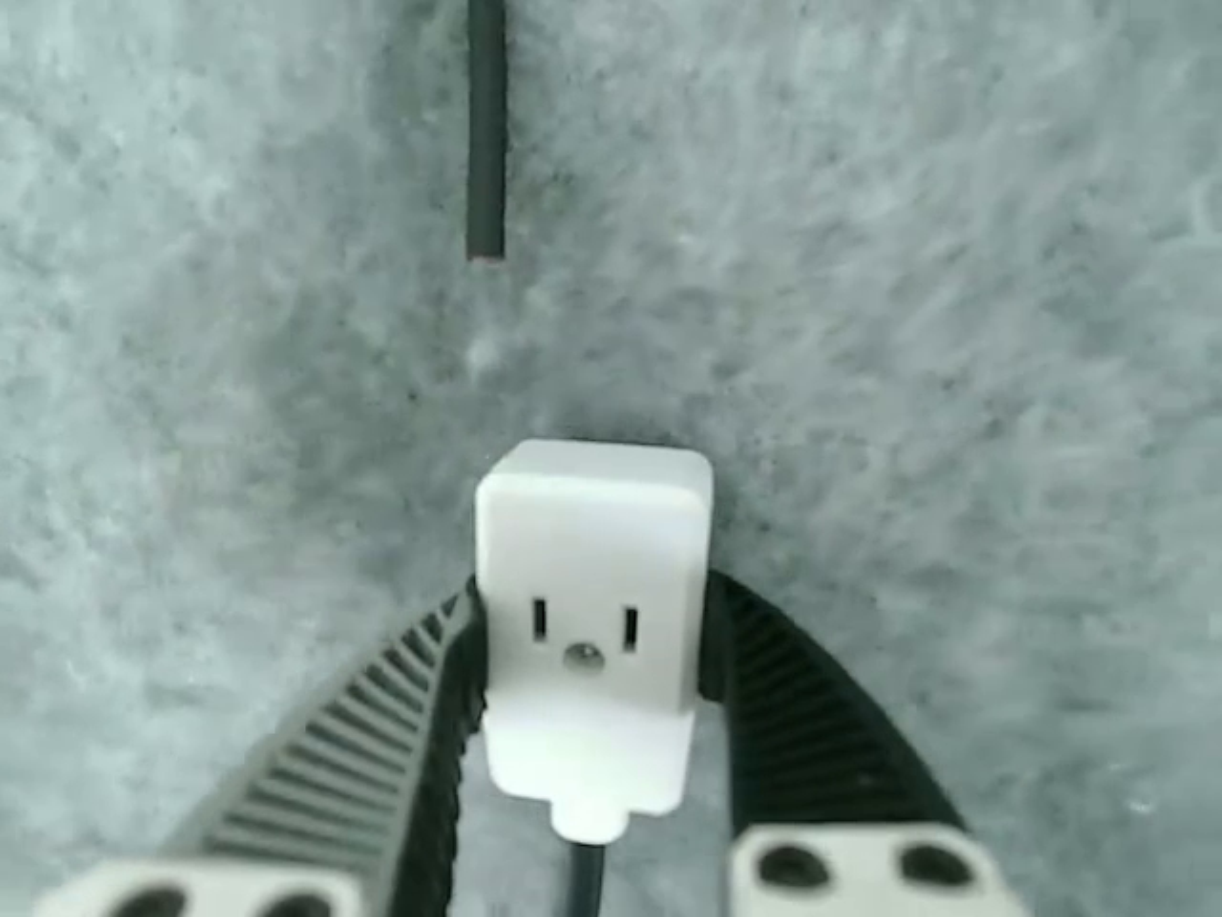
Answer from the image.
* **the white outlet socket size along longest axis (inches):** 2.3
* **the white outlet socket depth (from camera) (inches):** 4.3
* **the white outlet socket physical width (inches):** 1.1
